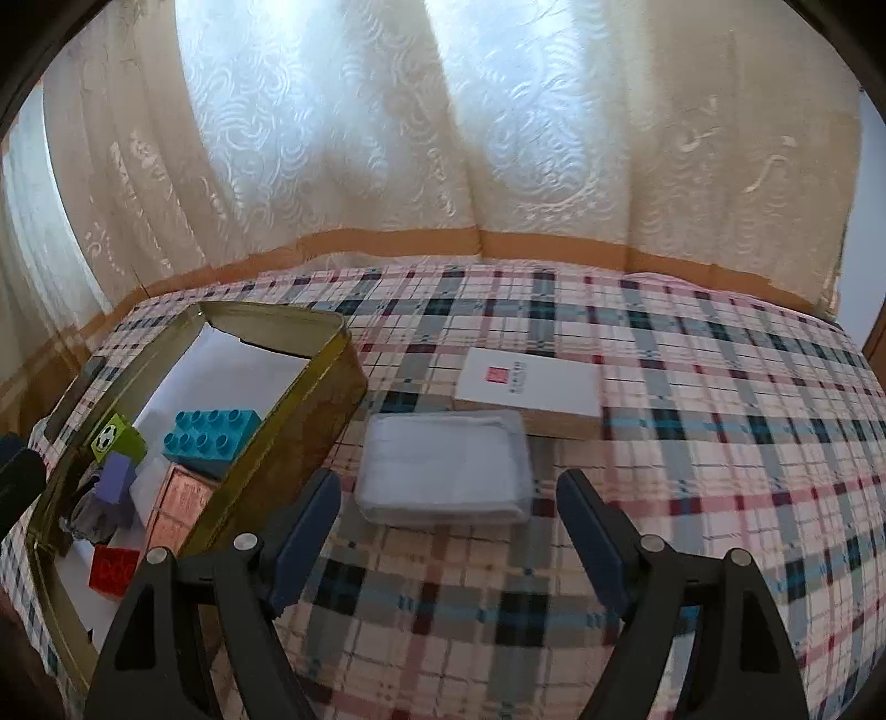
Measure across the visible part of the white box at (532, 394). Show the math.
Physical size ≈ 7.6 cm
Opposite edges: (457, 384), (599, 404)
Size in pixels = sqrt((599 - 457)^2 + (404 - 384)^2) = 143 px
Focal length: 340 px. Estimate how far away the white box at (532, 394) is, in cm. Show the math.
Depth = focal length * physical size / size in pixels = 340 * 7.6 / 143 = 18.1 cm
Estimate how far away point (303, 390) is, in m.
0.16
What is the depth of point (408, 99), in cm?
20.7
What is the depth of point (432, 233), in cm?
31.7
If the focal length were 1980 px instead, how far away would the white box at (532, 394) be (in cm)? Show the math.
Depth = focal length * physical size / size in pixels = 1980 * 7.6 / 143 = 105.2 cm
